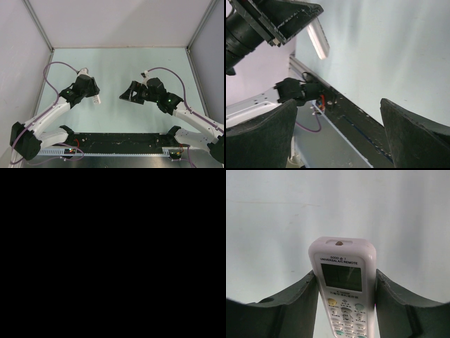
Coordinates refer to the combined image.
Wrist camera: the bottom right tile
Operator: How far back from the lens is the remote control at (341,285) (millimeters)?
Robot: 122 millimeters
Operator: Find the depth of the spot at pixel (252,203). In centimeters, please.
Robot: 24.0 centimeters
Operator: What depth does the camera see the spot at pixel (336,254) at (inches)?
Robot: 4.2 inches
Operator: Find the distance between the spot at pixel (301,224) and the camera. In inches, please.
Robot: 10.4 inches
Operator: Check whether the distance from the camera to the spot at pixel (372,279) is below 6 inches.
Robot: yes
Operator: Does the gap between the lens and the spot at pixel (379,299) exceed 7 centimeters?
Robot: yes
